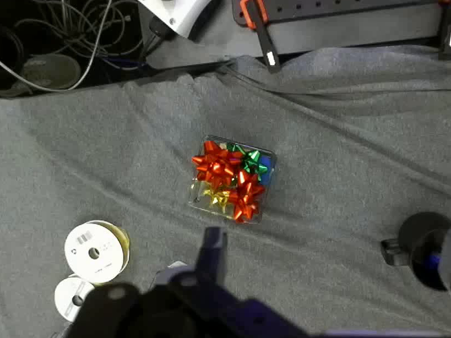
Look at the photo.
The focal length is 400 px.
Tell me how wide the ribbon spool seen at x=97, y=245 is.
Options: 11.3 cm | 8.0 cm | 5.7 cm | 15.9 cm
11.3 cm
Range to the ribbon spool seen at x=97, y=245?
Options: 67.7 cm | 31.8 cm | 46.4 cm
67.7 cm
